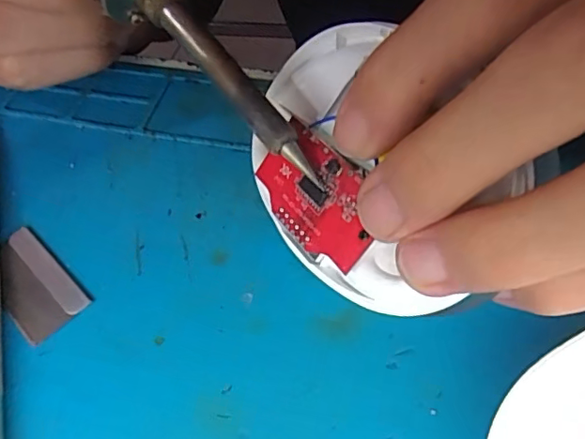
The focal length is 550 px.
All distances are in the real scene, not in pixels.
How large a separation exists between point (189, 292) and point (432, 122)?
0.087 meters

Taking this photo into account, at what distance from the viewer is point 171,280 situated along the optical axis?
160mm

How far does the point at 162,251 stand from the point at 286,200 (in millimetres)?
45

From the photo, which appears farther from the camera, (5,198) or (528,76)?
(5,198)

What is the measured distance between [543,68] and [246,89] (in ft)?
0.246

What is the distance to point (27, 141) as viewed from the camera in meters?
0.197

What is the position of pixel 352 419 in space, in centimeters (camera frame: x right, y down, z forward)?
(1.5, 4.9, 13.3)

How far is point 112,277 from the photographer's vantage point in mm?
162

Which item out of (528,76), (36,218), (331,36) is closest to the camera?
(528,76)

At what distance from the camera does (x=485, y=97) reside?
0.094 m

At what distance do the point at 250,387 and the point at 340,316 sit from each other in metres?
0.030

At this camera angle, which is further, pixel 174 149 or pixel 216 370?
pixel 174 149

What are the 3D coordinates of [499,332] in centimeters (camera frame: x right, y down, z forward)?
(5.0, 2.7, 13.1)

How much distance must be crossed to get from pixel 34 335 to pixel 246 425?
65 mm

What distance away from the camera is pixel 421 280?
0.378ft

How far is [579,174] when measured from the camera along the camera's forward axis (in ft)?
0.300

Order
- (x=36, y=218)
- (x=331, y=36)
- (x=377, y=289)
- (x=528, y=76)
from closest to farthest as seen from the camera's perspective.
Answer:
(x=528, y=76), (x=377, y=289), (x=331, y=36), (x=36, y=218)

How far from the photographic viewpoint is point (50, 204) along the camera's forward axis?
0.591 feet

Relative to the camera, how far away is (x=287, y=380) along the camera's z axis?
13.9 cm

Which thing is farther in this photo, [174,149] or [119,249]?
[174,149]

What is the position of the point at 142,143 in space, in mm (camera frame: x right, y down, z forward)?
(-52, -27, 193)

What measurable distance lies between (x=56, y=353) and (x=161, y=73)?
4.39 inches

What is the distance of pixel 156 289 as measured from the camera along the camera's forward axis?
15.9cm
